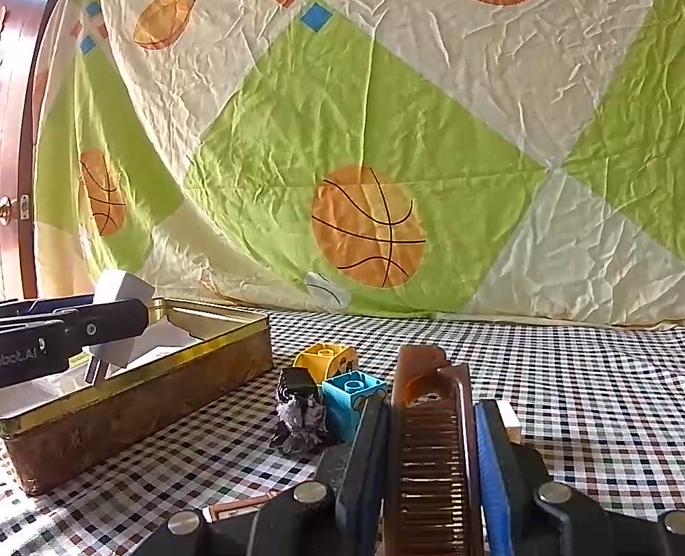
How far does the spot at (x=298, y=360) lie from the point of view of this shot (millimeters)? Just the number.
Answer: 333
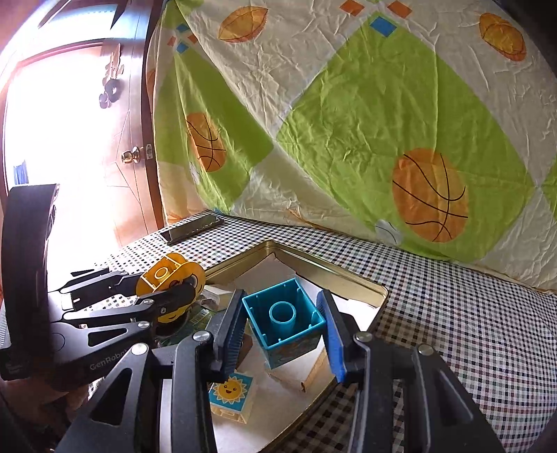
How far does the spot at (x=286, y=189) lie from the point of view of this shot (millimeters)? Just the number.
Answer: 455
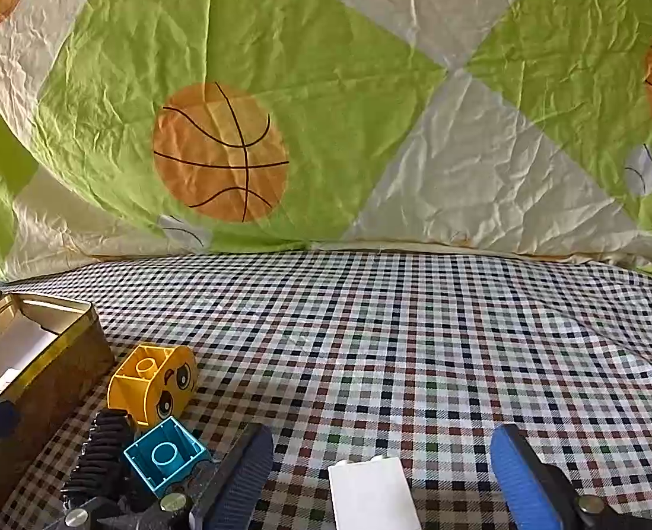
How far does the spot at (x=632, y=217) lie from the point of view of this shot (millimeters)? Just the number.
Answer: 328
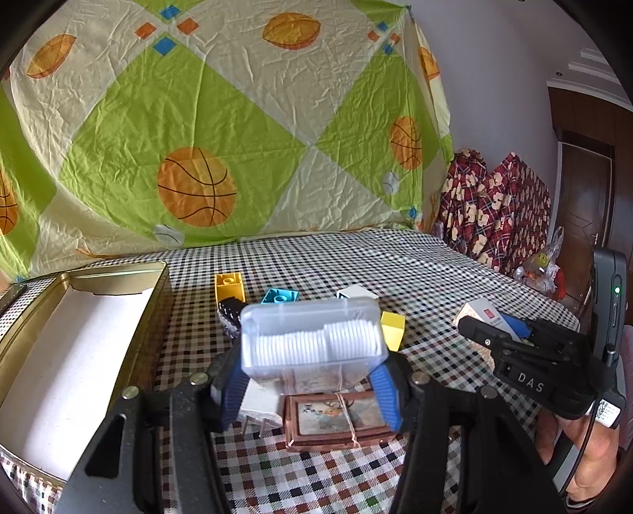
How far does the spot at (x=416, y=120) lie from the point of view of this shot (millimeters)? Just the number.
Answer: 595
